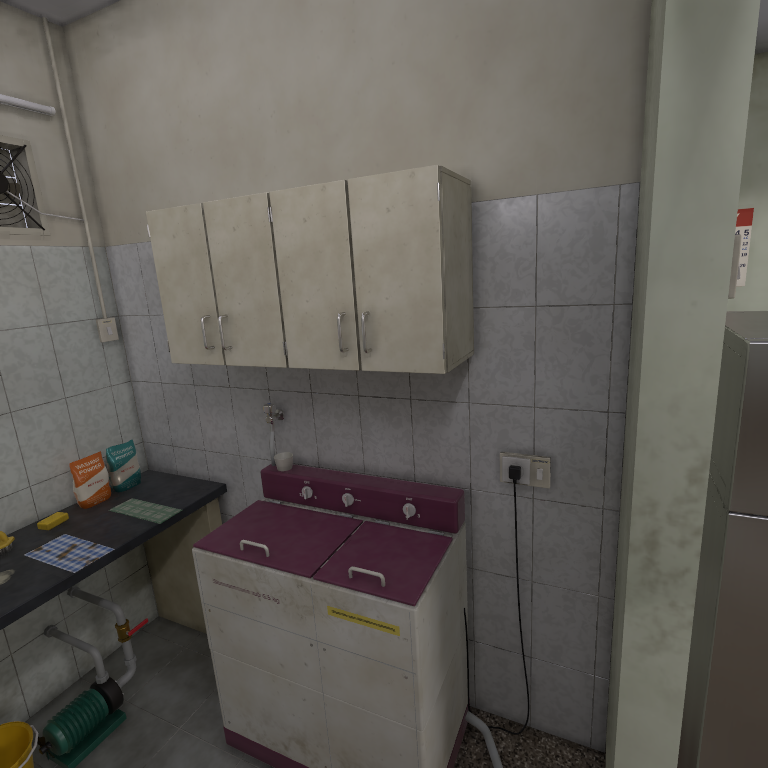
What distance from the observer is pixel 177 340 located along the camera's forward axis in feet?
5.247

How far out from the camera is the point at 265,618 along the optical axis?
1439 mm

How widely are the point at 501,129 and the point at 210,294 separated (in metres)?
0.978

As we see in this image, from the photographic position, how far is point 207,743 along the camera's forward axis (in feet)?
5.617

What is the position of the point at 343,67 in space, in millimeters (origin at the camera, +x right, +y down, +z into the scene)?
(-122, -950, 1415)

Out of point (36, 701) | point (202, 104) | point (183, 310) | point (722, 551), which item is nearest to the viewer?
point (722, 551)

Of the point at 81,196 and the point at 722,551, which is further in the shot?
the point at 81,196

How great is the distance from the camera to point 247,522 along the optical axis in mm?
1628

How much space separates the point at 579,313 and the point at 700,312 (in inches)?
21.44

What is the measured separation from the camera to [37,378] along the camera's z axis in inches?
71.95

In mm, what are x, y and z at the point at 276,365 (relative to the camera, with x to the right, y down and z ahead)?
(-329, -57, 1442)

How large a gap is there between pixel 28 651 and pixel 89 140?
2056mm

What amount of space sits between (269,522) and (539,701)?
1.135m

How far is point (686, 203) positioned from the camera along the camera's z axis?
73.2 centimetres

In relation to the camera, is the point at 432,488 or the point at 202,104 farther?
the point at 202,104

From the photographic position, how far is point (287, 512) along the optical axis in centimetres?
167.9

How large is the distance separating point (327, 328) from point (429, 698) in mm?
1068

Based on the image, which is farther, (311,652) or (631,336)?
(311,652)

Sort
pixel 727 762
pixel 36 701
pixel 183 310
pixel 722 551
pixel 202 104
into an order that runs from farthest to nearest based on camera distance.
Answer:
pixel 36 701, pixel 202 104, pixel 183 310, pixel 727 762, pixel 722 551

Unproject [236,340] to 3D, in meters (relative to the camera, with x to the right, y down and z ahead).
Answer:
(-0.465, -0.137, 1.486)

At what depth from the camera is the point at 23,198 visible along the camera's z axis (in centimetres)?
182.8

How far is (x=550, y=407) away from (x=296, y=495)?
0.952 m

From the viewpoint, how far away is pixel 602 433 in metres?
1.347
